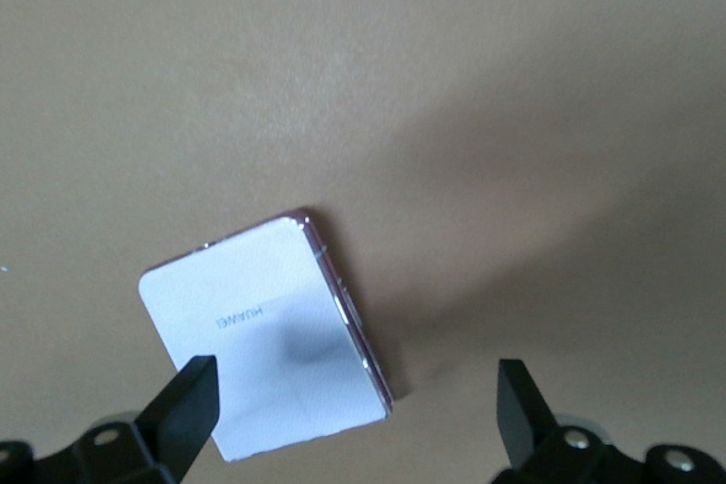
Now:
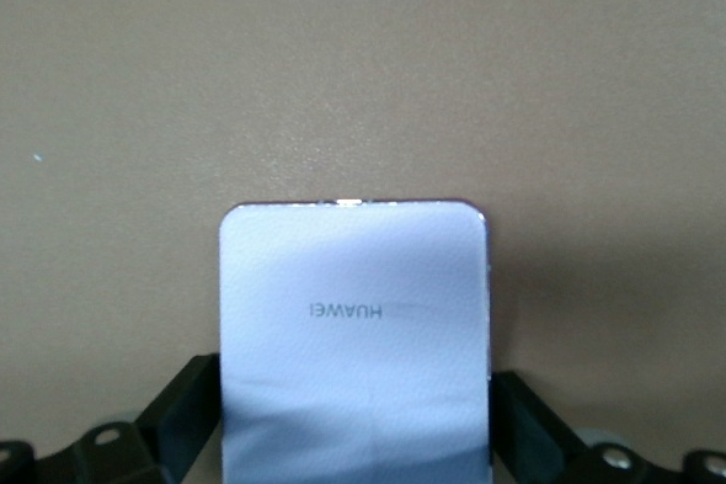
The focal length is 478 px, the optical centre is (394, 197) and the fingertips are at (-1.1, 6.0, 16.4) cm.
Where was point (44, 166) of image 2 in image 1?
[12, 273]
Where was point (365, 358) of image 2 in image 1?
[265, 342]
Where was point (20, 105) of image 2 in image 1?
out of view
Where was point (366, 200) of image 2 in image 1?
[222, 240]
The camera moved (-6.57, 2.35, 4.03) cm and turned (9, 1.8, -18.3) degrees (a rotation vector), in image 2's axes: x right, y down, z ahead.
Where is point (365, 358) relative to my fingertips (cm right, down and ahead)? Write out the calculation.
In image 1: (265, 342)
Lens distortion: small
Corrected for the turn = (265, 342) rotated by (-9, -1.8, 18.3) degrees = (187, 374)
Disparity in x = 187 - 365 = -178 px
Pixels from centre = 187 - 394 = -207 px
Depth = (focal length × move right - pixels from centre × move ahead) / disparity = (478 × (-6.57) - (-207) × 4.03) / (-178) = (-3140.46 - (-834.21)) / (-178) = -2306.25 / (-178) = 13.0 cm
Right of the camera = (x - centre x) × depth / focal length = (365 - 394) × 13.0 / 478 = -0.8 cm
Down from the camera = (y - centre y) × depth / focal length = (358 - 197) × 13.0 / 478 = 4.4 cm
Offset = (right, down, depth) - fingertips = (-0.8, 4.4, 13.0) - (-1.1, 6.0, 16.4) = (0.3, -1.6, -3.4) cm
Would the fingertips close on that exact spot? no
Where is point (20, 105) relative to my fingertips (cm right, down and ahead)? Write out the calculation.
In image 1: out of view, so can't triangulate
Depth ≈ 16.1 cm
Right of the camera ≈ -12.8 cm
Down from the camera ≈ -3.2 cm
Offset = (right, down, depth) - fingertips = (-12.8, -3.2, 16.1) - (-1.1, 6.0, 16.4) = (-11.7, -9.2, -0.3) cm
Would the fingertips close on that exact spot? no
